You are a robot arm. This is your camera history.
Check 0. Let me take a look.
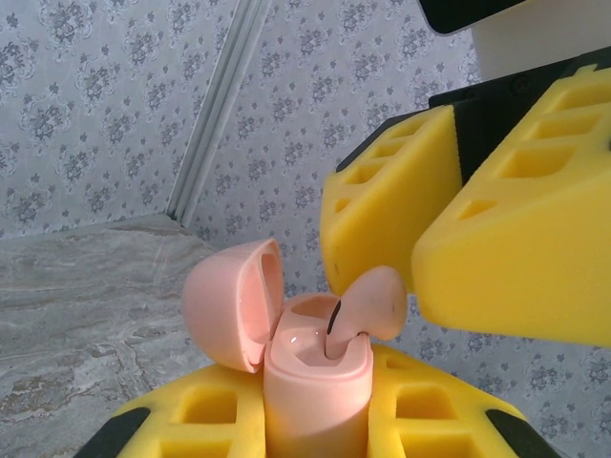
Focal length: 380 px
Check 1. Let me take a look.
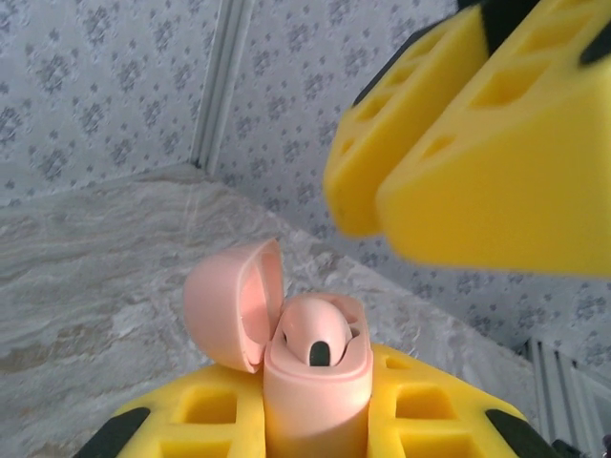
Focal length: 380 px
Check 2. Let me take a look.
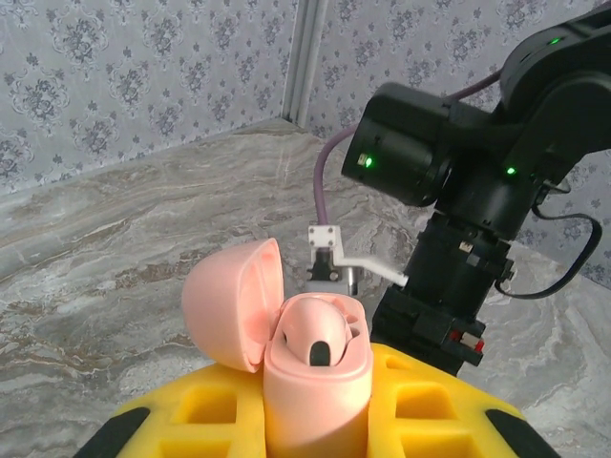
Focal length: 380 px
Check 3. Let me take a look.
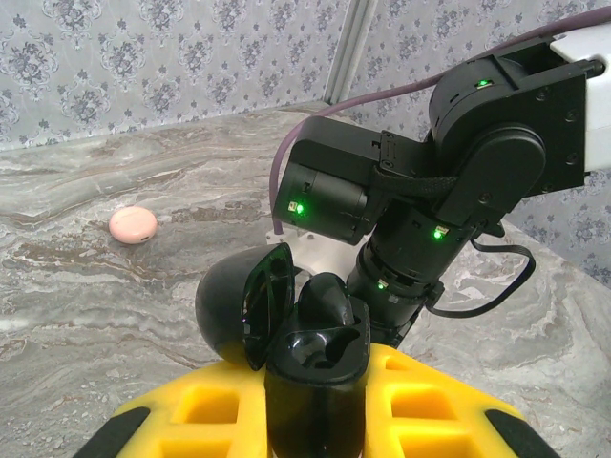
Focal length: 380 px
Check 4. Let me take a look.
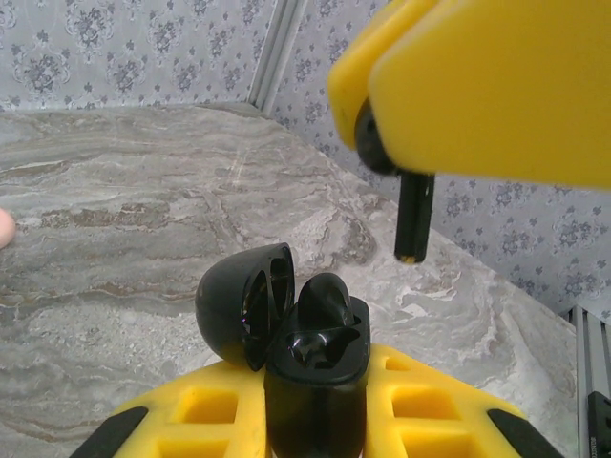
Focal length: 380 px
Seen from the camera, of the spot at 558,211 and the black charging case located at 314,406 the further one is the spot at 558,211.
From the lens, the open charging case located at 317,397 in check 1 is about 2.1 inches away.
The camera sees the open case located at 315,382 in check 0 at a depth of 2.2 inches.
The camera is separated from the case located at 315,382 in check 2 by 2.1 inches.
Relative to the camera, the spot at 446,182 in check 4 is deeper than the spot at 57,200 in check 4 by 11.9 inches.
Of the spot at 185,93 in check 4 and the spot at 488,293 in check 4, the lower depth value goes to the spot at 488,293 in check 4.
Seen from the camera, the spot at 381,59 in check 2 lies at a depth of 26.8 inches.
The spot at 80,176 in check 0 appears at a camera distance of 22.2 inches.
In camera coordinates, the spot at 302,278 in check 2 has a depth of 17.3 inches.
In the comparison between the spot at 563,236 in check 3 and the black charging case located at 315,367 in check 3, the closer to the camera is the black charging case located at 315,367 in check 3.
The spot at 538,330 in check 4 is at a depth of 19.9 inches.
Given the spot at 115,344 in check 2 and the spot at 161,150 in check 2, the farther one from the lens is the spot at 161,150 in check 2.
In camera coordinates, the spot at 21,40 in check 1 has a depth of 16.4 inches.
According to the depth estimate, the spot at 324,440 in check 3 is 2.5 inches from the camera.
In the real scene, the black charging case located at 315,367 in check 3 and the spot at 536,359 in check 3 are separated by 18.5 inches, point to point.
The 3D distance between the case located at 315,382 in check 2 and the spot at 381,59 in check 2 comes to 28.4 inches.
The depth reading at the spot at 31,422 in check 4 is 8.6 inches.
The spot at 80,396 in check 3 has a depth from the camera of 11.4 inches.
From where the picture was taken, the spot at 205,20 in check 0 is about 25.0 inches away.
